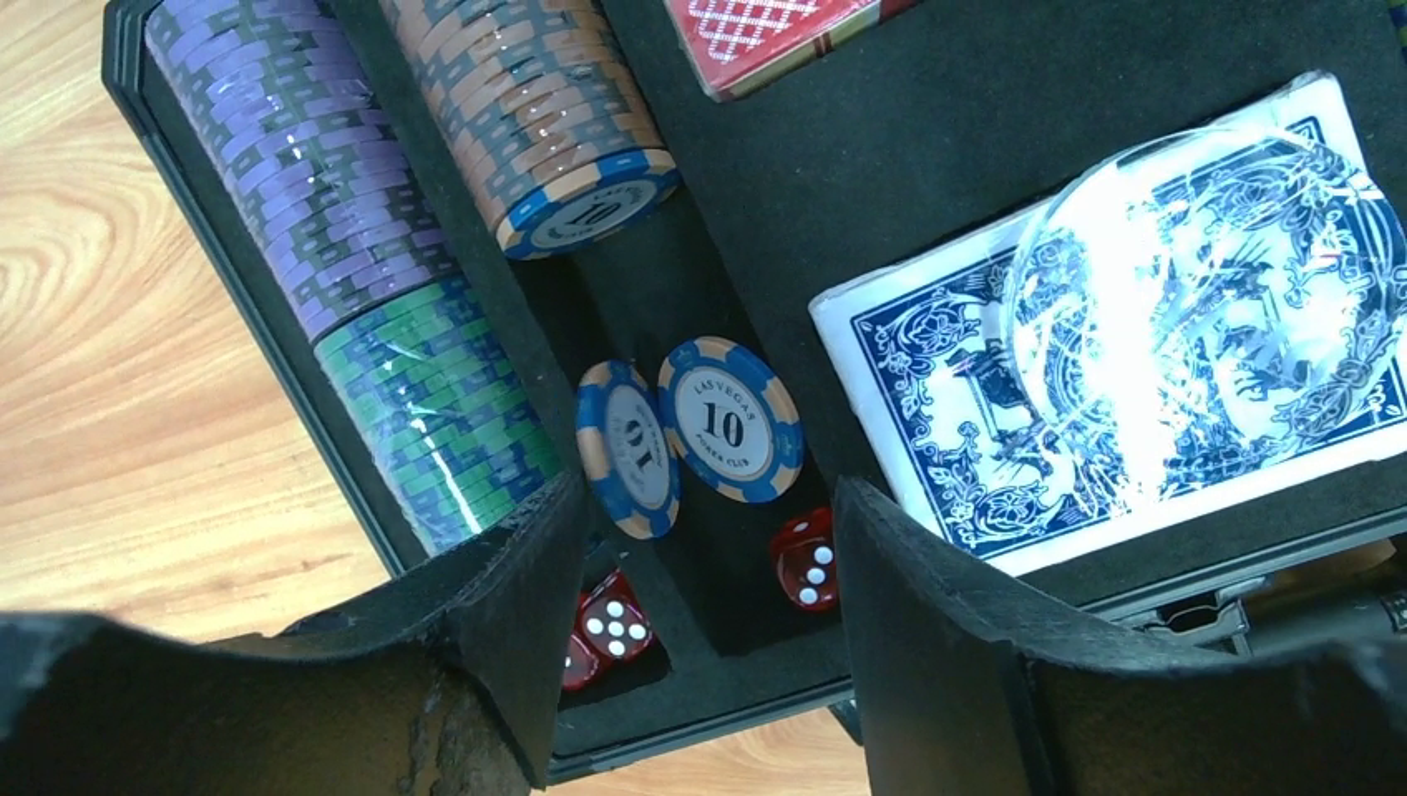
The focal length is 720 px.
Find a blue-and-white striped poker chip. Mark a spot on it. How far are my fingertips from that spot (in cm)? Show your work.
Where the fingertips would meet: at (709, 489), depth: about 14.9 cm
Blue-and-white striped poker chip: at (623, 446), depth: about 15.0 cm
Forward = object depth - fingertip depth = 15.0 - 14.9 = 0.1 cm
Right of the fingertips: about -1.8 cm
Down from the fingertips: about -0.9 cm
Total distance = sqrt(forward^2 + right^2 + down^2) = sqrt(0.1^2 + (-1.8)^2 + (-0.9)^2) = 2.0 cm
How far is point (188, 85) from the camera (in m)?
0.138
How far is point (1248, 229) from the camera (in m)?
0.114
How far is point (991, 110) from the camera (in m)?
0.126
